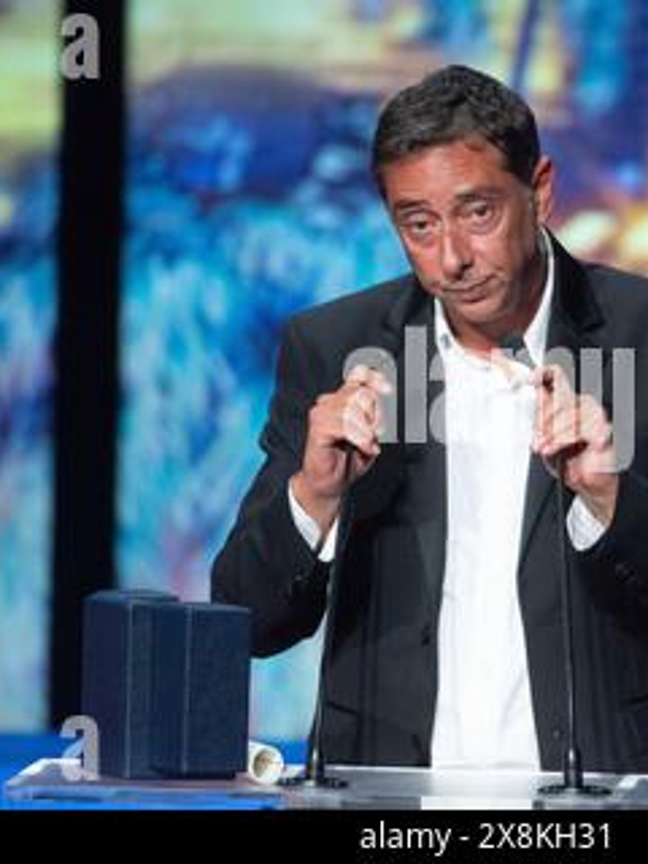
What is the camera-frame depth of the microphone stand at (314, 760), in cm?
597.7
